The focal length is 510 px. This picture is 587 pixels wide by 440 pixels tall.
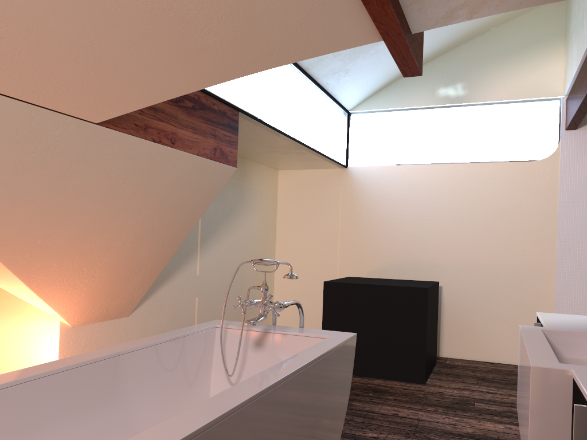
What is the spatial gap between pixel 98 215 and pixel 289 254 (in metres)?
3.32

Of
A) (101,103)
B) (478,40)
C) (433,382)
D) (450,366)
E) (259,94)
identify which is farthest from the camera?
(478,40)

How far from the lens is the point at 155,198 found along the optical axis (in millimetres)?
2738

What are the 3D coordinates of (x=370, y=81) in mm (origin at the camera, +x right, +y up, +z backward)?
(756, 1575, -5021)

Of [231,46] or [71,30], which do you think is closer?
[71,30]

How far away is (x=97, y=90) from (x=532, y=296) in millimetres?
4252

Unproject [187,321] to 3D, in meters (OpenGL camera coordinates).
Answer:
(-0.87, -0.66, -4.14)

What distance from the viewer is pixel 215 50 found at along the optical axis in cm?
198

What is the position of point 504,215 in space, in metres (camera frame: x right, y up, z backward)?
(2.01, 0.23, -4.84)

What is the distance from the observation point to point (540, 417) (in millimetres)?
1083

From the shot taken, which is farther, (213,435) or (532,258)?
(532,258)

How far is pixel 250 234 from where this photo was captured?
5145mm

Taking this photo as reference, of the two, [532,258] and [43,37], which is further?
[532,258]

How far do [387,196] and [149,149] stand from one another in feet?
10.8

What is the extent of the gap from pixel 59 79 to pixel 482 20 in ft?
13.9

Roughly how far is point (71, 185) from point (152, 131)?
456 mm

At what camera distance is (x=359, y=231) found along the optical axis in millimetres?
5360

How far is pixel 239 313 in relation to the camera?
4.98 m

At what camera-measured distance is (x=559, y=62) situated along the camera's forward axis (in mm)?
4736

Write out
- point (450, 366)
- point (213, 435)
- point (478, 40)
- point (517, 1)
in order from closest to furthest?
1. point (213, 435)
2. point (517, 1)
3. point (450, 366)
4. point (478, 40)

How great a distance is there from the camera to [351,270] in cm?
539

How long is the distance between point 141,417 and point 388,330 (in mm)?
2480

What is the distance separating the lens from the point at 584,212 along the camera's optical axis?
15.0ft
